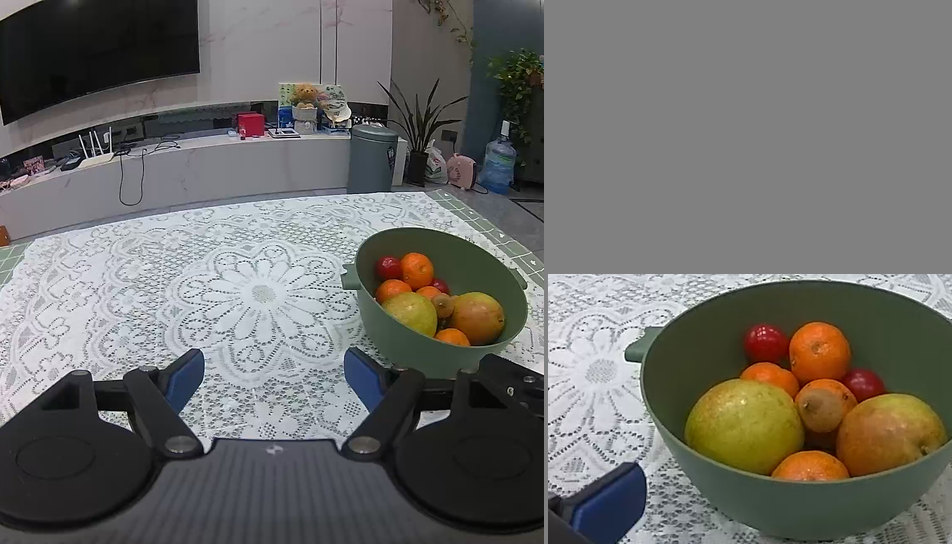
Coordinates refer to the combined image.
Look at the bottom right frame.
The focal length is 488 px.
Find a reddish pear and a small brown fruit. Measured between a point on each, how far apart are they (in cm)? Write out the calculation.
Reddish pear: pixel (890, 433), depth ≈ 25.3 cm
Small brown fruit: pixel (820, 406), depth ≈ 28.1 cm
Difference in the image plane ≈ 3.8 cm
Depth difference = 28.1 − 25.3 = 2.8 cm
Straight-line distance = √(difference in the image plane² + depth difference²) = √(3.8² + 2.8²) = 4.7 cm
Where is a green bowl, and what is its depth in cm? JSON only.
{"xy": [811, 501], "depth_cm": 20.5}
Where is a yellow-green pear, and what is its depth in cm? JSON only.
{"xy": [745, 425], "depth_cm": 26.2}
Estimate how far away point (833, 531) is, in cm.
23.0
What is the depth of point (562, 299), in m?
0.51
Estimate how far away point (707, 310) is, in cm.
32.4
